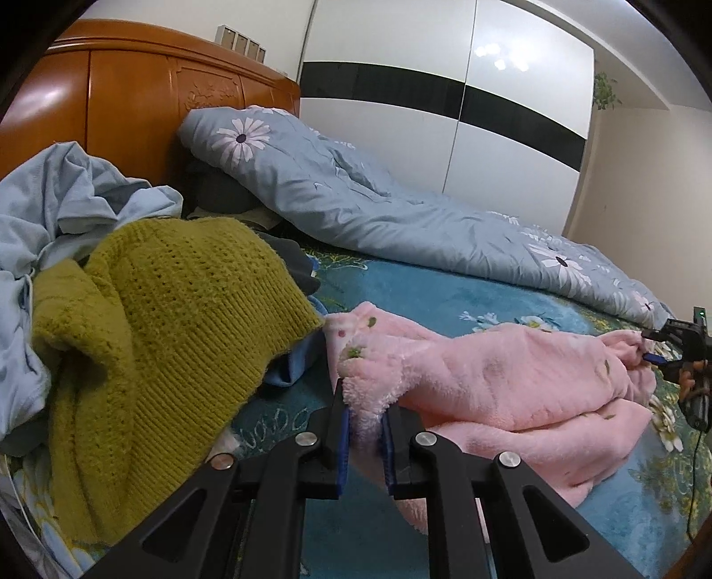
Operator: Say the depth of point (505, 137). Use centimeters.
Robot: around 134.1 centimeters
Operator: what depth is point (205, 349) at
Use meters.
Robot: around 0.175 meters
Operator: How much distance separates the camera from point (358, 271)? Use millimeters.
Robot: around 528 millimeters
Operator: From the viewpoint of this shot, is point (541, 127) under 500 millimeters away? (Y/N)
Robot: N
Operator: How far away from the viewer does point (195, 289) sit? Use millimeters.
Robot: around 185 millimeters
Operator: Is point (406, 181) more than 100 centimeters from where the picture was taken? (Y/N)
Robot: Y
